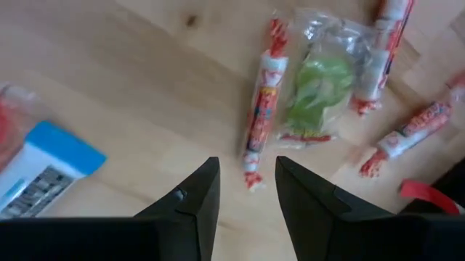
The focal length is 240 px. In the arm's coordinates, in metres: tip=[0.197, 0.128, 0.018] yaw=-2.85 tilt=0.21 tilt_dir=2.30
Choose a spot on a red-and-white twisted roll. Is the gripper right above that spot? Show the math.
Red-and-white twisted roll: pixel (263, 116)
Going straight down, the gripper lands at: (247, 142)
Gap right in the image ≈ 0.007 m
Gap up in the image ≈ 0.017 m
Image right, in the arm's axes = (cos(yaw), sin(yaw)) = (cos(-2.85), sin(-2.85)) = (-0.958, -0.287)
Image up, in the arm's axes = (-sin(yaw), cos(yaw)) = (0.287, -0.958)
Move = gap right × image right + gap up × image up = 0.007 × (-0.958, -0.287) + 0.017 × (0.287, -0.958) = (-0.002, -0.018) m
Goal = tip + move = (0.197, 0.128) + (-0.002, -0.018) = (0.195, 0.110) m
Length of the move = √((-0.002)² + (-0.018)²) = 0.018 m
Lined up (within 0.02 m)? 0.018 < 0.02, so yes
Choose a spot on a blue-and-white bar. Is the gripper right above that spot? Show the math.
Blue-and-white bar: pixel (43, 167)
Going straight down, the gripper lands at: (247, 142)
Gap right in the image ≈ -0.101 m
Gap up in the image ≈ -0.002 m
Image right, in the arm's axes = (cos(yaw), sin(yaw)) = (cos(-2.85), sin(-2.85)) = (-0.958, -0.287)
Image up, in the arm's axes = (-sin(yaw), cos(yaw)) = (0.287, -0.958)
Move = gap right × image right + gap up × image up = -0.101 × (-0.958, -0.287) + (-0.002) × (0.287, -0.958) = (0.096, 0.031) m
Goal = tip + move = (0.197, 0.128) + (0.096, 0.031) = (0.293, 0.159) m
Length of the move = √(0.096² + 0.031²) = 0.101 m
Lined up (within 0.02 m)? 0.101 ≥ 0.02, so no
